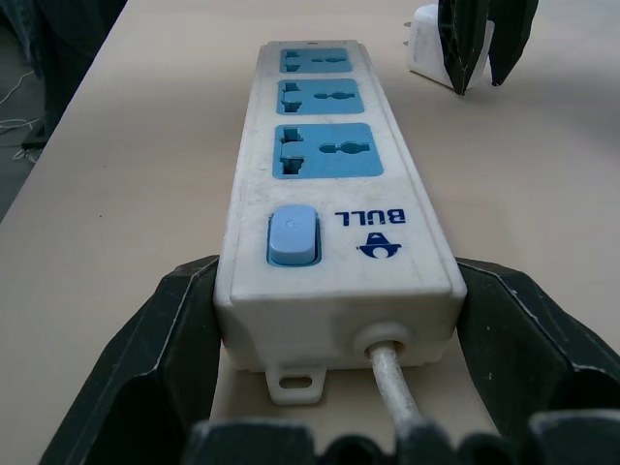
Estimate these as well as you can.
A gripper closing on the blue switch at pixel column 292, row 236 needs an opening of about 1.1 cm.
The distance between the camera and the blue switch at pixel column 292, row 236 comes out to 8.4 cm.
